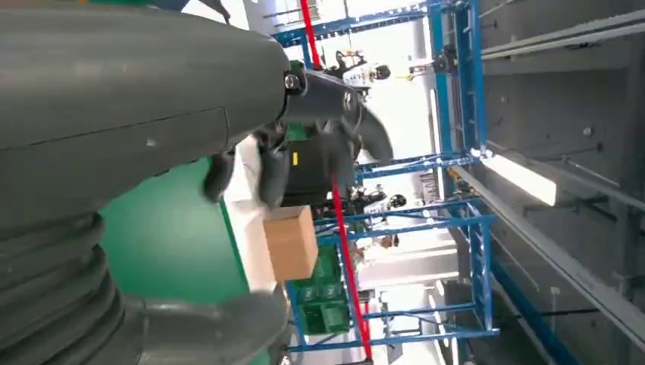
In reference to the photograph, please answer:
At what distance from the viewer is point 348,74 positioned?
3858mm

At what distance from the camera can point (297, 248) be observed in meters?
1.069

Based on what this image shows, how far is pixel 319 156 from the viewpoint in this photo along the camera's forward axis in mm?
1122
